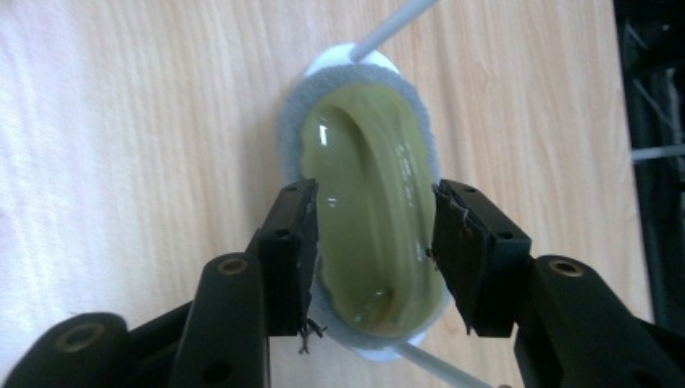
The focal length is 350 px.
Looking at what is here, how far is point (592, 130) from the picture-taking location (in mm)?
324

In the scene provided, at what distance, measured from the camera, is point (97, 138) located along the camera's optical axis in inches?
6.12

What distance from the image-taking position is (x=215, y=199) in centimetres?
17.7

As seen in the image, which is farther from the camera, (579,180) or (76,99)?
(579,180)

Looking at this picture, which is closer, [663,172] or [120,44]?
[120,44]

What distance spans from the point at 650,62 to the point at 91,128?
219.6 centimetres

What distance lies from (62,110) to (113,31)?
0.141 ft

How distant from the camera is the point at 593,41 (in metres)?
0.33

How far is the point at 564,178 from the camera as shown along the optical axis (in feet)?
0.99

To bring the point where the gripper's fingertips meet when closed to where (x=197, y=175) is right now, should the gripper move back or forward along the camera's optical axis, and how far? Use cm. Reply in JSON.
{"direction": "forward", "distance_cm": 6.1}

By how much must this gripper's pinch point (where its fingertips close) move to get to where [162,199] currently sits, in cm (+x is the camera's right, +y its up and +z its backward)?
(-9.4, 0.4, -5.4)

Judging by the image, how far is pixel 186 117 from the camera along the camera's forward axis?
0.17 m

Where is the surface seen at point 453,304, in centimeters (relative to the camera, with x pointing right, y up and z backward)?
(7.6, -7.6, -23.8)

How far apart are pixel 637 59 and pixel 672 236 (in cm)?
90.7

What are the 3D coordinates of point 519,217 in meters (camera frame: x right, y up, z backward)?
(0.140, -0.019, -0.275)

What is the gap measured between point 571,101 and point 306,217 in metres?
0.32

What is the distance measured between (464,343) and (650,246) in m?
2.02

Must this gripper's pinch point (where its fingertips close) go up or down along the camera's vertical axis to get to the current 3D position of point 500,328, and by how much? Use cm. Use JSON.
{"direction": "down", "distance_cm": 2.4}

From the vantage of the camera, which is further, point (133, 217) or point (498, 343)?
point (498, 343)

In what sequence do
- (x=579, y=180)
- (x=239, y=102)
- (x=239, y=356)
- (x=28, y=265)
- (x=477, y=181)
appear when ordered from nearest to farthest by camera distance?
(x=239, y=356)
(x=28, y=265)
(x=239, y=102)
(x=477, y=181)
(x=579, y=180)

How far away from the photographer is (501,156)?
26.9 centimetres

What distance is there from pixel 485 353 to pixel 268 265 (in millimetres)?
237

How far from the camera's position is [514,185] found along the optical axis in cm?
27.4

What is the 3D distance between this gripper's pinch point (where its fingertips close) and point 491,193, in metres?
0.18

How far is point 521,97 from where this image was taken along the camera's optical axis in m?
0.28

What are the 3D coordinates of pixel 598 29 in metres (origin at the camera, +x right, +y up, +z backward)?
(0.247, 0.158, -0.336)

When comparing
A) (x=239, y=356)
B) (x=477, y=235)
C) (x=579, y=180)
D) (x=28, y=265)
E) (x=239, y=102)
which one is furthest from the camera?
(x=579, y=180)
